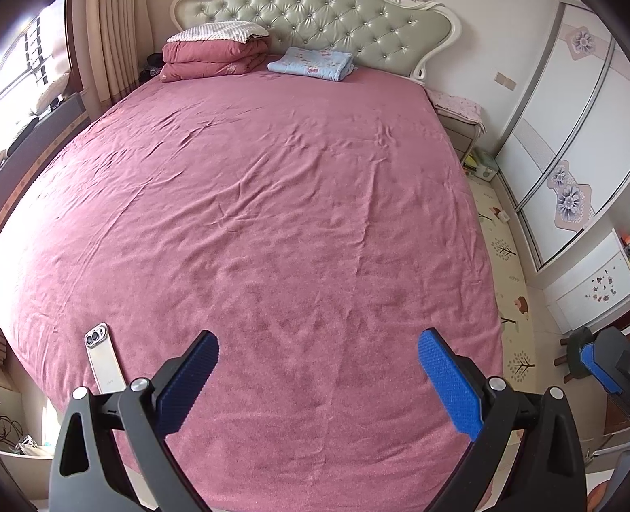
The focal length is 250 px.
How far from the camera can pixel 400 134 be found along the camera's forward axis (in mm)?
840

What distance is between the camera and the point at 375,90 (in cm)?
112.1

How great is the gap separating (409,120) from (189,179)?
0.93 metres

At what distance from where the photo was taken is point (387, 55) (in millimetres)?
1257

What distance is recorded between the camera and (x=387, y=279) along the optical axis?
1.593 feet

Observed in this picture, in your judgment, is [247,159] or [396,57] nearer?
[247,159]

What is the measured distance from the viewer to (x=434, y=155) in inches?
31.18

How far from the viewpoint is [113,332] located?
14.03 inches

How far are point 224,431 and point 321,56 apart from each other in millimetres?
1852

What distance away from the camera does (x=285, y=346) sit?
0.40m

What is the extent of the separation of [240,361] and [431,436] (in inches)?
14.15

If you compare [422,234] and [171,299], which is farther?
[422,234]

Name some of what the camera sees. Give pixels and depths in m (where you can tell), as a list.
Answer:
- white phone [105, 363]
- pink sheet [297, 203]: 0.575 m

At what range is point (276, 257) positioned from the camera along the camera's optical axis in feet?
1.60

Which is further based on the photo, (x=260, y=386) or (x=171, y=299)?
(x=171, y=299)

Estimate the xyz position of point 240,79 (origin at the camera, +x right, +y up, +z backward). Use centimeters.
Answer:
(-42.2, 99.6, -109.6)

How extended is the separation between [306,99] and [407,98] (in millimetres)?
603

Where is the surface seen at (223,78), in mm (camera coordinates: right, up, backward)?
(-536, 1042, -1112)
